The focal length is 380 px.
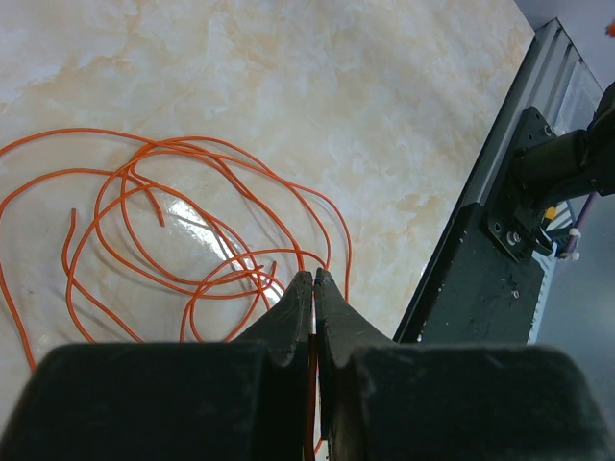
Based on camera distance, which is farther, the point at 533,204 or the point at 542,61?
the point at 542,61

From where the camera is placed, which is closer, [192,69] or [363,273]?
[192,69]

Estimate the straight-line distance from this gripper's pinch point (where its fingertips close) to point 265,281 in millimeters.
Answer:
85

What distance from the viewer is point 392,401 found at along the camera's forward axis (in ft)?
0.101

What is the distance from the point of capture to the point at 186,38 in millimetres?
234

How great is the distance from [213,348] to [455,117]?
38.6 cm

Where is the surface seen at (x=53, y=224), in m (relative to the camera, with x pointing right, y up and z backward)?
(-0.124, 0.003, -0.178)

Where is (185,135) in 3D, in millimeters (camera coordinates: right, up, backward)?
(-75, 56, -221)

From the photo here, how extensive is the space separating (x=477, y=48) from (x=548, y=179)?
0.559ft

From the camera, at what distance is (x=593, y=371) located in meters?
0.401

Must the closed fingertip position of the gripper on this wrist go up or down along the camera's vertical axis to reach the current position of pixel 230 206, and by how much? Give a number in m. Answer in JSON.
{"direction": "up", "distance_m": 0.034}

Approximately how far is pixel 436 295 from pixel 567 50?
0.482 meters

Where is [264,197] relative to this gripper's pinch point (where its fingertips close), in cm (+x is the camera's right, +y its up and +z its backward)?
(-3.1, 4.1, -9.1)

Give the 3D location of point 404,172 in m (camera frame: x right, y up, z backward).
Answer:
(0.076, 0.049, -0.313)

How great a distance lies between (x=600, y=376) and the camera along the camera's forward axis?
0.405 meters

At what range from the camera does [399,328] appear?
0.919 ft

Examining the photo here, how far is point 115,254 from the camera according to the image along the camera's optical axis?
18.8cm

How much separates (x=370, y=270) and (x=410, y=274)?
4.1 centimetres

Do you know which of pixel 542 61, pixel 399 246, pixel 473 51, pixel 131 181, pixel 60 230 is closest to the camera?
pixel 60 230

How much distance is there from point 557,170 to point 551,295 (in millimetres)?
131

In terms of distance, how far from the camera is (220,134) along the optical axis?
23.3cm

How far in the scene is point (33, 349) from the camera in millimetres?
165

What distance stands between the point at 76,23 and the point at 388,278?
0.821 feet

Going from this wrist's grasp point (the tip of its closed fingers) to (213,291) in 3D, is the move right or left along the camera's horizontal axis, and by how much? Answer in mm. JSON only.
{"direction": "left", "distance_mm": 56}

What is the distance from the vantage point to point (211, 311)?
209 mm

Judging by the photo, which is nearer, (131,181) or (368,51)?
(131,181)

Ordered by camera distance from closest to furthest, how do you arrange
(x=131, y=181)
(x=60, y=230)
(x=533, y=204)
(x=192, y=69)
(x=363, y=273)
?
1. (x=60, y=230)
2. (x=131, y=181)
3. (x=192, y=69)
4. (x=363, y=273)
5. (x=533, y=204)
